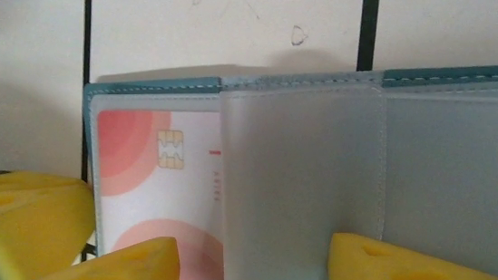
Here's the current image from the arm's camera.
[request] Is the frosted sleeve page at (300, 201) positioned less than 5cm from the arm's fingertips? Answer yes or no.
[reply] Yes
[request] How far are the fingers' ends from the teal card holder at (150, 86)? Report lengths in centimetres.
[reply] 5.9
